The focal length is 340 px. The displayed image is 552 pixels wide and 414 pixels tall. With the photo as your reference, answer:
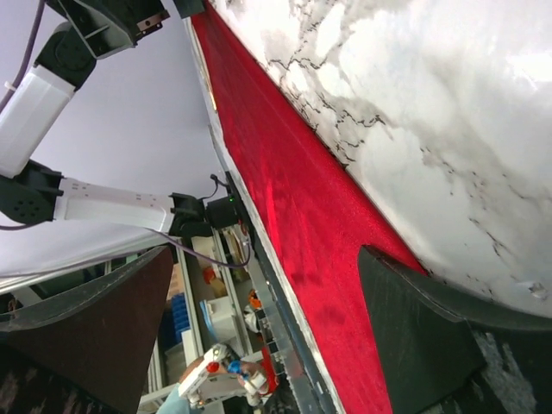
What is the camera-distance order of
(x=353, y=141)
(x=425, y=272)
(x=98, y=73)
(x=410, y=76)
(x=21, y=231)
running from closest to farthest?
(x=410, y=76)
(x=425, y=272)
(x=353, y=141)
(x=98, y=73)
(x=21, y=231)

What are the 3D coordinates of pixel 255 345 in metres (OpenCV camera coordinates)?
(-0.155, 0.933, 2.306)

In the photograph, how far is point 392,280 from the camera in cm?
10.7

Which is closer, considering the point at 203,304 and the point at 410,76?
the point at 410,76

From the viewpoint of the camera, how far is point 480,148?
0.074 metres

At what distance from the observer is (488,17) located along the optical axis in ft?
0.205

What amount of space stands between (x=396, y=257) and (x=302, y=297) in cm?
23.9

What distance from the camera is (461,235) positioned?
89 mm

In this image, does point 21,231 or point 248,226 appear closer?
point 248,226

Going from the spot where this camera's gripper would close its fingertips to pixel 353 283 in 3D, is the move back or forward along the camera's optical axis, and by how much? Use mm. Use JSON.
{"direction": "forward", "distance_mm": 30}

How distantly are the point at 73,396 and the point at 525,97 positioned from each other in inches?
4.47

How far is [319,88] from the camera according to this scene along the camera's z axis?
0.481ft

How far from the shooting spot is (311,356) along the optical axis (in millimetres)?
434

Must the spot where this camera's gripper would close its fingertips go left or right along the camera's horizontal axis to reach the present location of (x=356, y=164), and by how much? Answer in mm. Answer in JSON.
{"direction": "right", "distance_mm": 37}

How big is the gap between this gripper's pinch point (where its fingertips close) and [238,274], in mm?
2849

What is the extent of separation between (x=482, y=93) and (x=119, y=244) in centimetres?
108.4

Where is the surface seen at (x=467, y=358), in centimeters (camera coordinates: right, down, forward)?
(3.7, 2.9, 6.5)

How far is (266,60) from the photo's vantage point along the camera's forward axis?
0.210 m

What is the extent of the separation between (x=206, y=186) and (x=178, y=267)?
206.9 centimetres

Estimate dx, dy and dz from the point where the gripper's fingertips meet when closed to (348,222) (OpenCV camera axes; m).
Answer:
(0.038, -0.013, 0.009)

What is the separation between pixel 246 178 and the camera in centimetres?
47.4

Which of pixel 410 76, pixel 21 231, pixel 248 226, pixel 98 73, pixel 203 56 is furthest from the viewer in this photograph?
pixel 21 231

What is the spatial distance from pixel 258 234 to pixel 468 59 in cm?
51.0

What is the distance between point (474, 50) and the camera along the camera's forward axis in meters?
0.067

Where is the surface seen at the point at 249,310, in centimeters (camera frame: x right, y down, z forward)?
(-21.0, 73.9, 246.9)

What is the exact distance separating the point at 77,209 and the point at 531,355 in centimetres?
65.0

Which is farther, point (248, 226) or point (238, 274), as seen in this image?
point (238, 274)
